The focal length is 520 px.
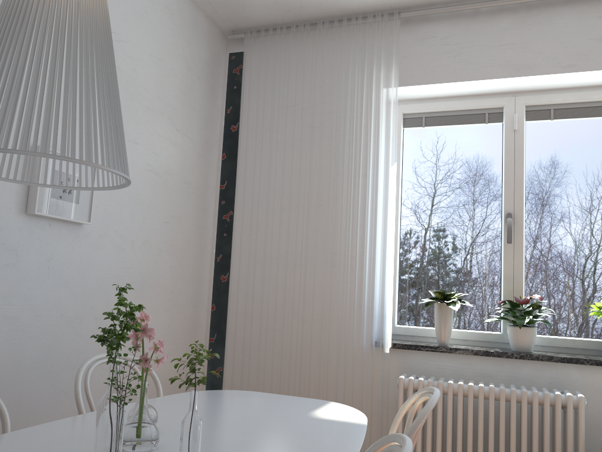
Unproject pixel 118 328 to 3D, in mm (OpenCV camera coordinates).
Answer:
(-899, 461, 2568)

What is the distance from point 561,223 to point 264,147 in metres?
1.81

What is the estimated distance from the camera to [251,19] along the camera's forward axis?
334cm

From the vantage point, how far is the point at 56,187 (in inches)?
40.5

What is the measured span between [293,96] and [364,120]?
51 centimetres

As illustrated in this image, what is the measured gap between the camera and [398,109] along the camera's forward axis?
3.34 m

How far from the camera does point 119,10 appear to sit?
254 centimetres

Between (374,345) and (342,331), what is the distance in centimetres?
20

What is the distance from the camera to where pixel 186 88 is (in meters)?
3.11

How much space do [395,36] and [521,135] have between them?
0.95 meters

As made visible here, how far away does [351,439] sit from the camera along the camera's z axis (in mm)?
1526

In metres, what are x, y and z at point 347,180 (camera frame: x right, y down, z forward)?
(0.28, -0.32, 3.08)

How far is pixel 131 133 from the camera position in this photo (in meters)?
2.64

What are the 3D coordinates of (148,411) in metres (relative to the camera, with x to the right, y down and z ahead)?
(-0.40, 0.46, 1.35)

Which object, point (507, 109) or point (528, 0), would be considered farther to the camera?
point (507, 109)

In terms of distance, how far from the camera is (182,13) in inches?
121

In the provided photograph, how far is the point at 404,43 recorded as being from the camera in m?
3.15

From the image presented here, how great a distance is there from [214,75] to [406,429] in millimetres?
2587

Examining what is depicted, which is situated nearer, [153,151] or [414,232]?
[153,151]

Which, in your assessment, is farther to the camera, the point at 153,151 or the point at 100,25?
the point at 153,151

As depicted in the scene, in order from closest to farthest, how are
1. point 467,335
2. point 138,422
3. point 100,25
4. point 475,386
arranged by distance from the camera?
point 100,25, point 138,422, point 475,386, point 467,335

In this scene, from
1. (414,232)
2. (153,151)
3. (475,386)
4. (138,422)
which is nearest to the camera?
(138,422)

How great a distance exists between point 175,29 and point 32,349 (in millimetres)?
1912
